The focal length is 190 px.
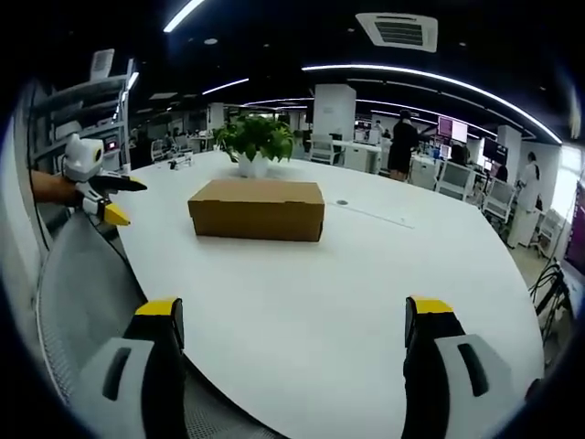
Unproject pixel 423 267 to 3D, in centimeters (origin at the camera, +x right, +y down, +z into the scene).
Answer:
(27.9, 11.0, 33.4)

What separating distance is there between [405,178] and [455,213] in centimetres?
216.7

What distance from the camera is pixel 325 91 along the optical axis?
4916mm

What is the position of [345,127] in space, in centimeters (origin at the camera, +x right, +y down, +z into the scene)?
(154.7, -264.7, 518.6)

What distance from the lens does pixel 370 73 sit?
143.35 inches

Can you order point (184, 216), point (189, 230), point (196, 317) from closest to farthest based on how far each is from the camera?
point (196, 317) < point (189, 230) < point (184, 216)

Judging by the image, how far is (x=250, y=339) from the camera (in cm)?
20.7

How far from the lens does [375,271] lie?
0.335m

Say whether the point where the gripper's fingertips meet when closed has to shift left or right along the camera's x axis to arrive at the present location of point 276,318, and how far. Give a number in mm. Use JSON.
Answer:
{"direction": "left", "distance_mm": 35}

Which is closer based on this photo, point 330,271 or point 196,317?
point 196,317

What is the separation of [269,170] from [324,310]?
878 mm

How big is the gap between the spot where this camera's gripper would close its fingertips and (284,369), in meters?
0.132

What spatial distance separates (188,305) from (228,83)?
20.587 ft

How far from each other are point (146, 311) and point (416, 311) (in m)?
0.142

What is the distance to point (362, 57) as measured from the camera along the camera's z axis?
284.8 centimetres

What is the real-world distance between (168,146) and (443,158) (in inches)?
278.72

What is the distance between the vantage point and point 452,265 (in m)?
0.328

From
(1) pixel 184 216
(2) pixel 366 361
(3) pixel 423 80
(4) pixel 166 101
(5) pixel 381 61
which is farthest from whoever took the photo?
(4) pixel 166 101

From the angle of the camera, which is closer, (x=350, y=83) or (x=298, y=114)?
(x=350, y=83)

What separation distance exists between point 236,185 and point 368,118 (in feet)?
20.837

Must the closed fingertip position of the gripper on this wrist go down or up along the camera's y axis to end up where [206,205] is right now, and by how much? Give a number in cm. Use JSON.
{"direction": "up", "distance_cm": 7.9}

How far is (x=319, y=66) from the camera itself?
3.439 m

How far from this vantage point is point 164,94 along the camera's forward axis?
13.659 feet

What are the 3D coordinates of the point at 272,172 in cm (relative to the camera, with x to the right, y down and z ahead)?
(-10.6, -22.8, 98.0)

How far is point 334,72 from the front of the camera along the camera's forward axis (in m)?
4.058

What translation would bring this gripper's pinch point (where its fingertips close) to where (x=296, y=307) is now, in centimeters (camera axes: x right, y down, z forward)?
(-0.6, 7.9, 13.3)

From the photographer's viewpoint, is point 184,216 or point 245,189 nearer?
point 245,189
